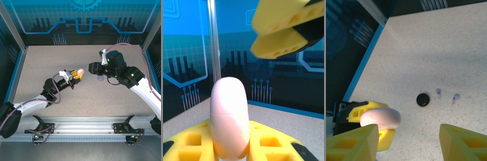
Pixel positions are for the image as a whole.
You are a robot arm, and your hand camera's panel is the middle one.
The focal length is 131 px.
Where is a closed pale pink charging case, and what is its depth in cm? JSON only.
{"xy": [229, 117], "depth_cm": 6.0}
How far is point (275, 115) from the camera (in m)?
0.622
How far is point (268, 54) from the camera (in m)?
0.150
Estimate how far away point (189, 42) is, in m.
0.696
